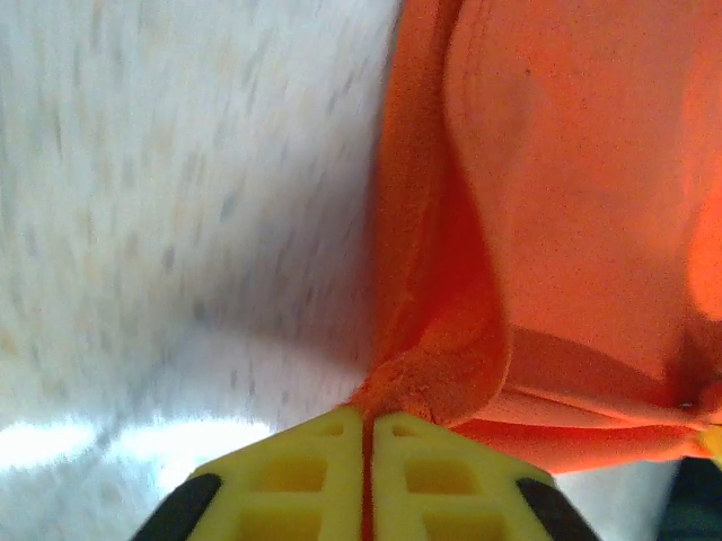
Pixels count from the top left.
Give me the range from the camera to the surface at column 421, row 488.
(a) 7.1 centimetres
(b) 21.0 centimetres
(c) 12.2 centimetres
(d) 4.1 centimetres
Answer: a
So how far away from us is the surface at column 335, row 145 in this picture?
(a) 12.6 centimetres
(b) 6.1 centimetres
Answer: a
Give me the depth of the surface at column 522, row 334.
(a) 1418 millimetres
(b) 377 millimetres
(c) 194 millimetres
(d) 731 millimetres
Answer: c
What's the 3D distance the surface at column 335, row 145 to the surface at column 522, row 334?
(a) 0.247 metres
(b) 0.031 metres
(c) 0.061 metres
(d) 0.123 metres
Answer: d
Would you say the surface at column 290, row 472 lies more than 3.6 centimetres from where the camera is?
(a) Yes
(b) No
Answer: a
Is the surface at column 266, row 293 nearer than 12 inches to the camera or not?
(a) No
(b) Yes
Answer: b
